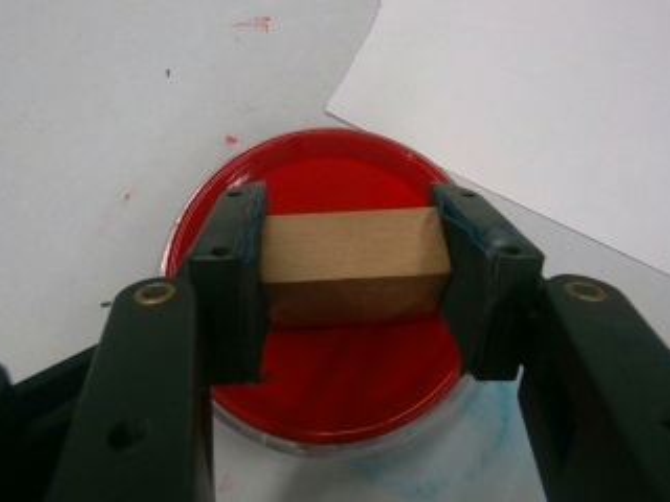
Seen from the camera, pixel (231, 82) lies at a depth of 14.0 centimeters.
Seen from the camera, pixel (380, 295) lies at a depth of 8.6 centimeters.
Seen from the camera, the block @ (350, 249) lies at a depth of 8.3 centimeters.
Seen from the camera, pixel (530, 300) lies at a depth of 7.2 centimeters.
